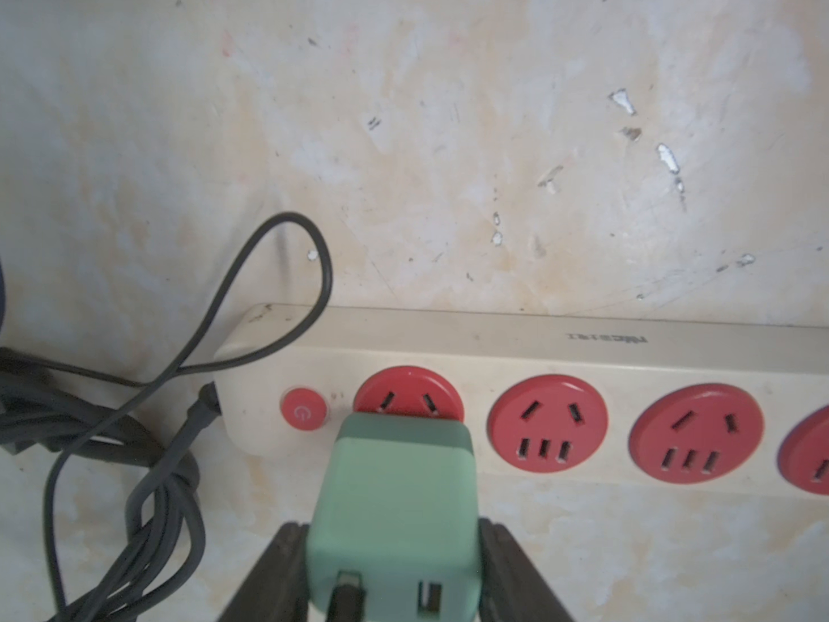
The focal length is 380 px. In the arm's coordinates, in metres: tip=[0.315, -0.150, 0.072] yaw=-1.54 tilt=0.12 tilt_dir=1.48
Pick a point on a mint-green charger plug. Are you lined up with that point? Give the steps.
Mint-green charger plug: at (398, 489)
Spot straight below the gripper: (380, 531)
Error right in the picture ~ 0.003 m
Error up in the picture ~ 0.013 m
Picture right, in the arm's axes = (cos(yaw), sin(yaw)) = (cos(-1.54), sin(-1.54)) = (0.031, -1.000)
Picture up, in the arm's axes = (-sin(yaw), cos(yaw)) = (1.000, 0.031)
Move = error right * picture right + error up * picture up = 0.003 * (0.031, -1.000) + 0.013 * (1.000, 0.031) = (0.013, -0.003) m
Target = tip + move = (0.315, -0.150) + (0.013, -0.003) = (0.328, -0.153) m
Length of the move = sqrt(0.013**2 + (-0.003)**2) = 0.013 m
Lined up (within 0.02 m)? 0.013 < 0.02, so yes
